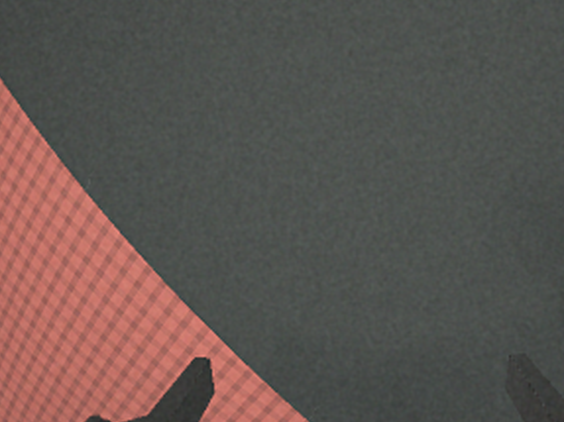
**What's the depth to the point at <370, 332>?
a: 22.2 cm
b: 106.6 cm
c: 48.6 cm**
a

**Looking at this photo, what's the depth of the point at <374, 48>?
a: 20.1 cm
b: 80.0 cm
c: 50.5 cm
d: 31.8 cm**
a

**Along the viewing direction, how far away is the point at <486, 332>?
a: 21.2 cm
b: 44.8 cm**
a

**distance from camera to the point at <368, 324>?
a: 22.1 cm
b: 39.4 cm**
a

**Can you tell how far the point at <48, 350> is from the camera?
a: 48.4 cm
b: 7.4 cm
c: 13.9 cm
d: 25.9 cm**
d

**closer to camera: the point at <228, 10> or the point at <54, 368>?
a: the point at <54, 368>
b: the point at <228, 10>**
b

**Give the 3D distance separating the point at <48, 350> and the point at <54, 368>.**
1.2 cm

